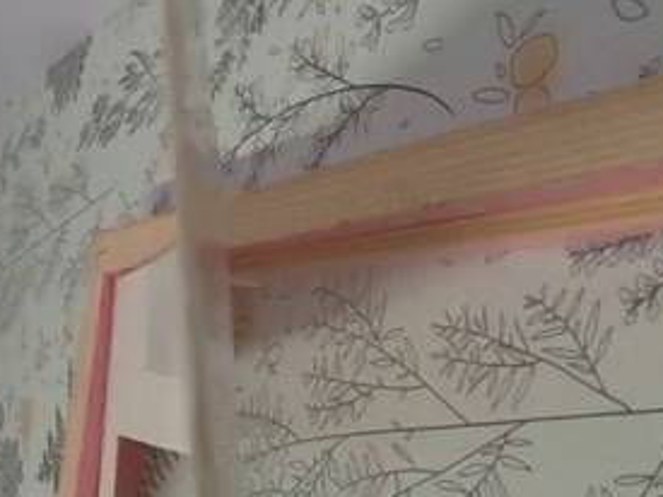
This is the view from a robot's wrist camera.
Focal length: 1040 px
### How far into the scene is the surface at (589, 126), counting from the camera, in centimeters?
That's 18.4 centimeters.

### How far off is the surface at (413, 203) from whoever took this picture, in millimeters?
218 millimeters, roughly.

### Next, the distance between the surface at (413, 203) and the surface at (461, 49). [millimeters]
Around 46 millimeters.

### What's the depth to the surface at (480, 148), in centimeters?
20.4 centimeters or so.

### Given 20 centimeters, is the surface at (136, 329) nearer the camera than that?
no

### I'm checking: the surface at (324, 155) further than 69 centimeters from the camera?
no

